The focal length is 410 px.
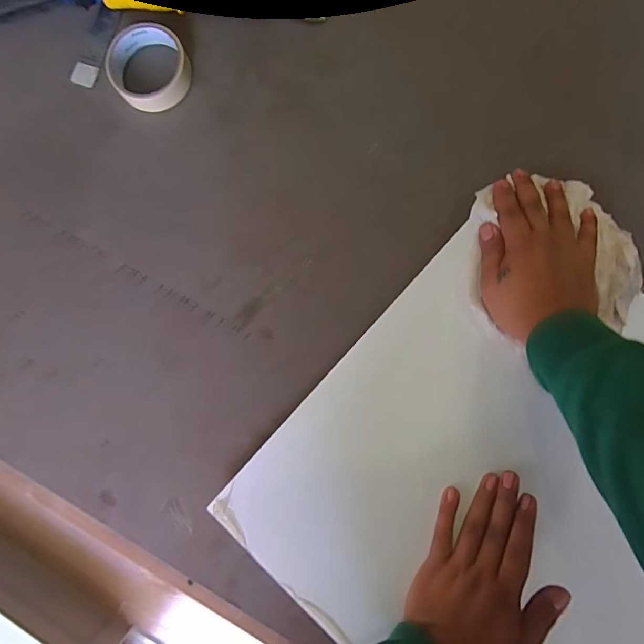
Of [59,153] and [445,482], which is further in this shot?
[59,153]

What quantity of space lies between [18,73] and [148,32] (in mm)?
175

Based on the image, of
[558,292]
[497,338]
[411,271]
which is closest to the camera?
[558,292]

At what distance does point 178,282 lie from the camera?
453 millimetres

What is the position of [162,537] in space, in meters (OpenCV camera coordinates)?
(-0.170, 0.229, 0.434)

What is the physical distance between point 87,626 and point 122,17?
1.272 meters

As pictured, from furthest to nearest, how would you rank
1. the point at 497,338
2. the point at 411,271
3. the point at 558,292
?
1. the point at 411,271
2. the point at 497,338
3. the point at 558,292

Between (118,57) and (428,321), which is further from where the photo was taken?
(118,57)

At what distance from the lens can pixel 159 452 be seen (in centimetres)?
43.9

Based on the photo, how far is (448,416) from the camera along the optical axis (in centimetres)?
40.6

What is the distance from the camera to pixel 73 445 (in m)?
0.443

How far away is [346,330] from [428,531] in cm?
21.3

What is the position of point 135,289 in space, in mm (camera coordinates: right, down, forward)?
(-207, -36, 452)

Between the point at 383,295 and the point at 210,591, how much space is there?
1.194 feet

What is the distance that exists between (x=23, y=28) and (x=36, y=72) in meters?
0.056

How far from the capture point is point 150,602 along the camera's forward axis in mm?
1063

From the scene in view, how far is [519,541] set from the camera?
0.360m

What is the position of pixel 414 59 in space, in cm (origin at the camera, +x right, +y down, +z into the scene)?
(10.3, -29.1, 45.2)

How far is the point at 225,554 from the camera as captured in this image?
1.411ft

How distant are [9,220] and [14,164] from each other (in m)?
0.067

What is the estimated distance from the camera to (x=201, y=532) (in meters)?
0.434

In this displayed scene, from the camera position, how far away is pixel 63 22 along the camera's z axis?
1.603 feet
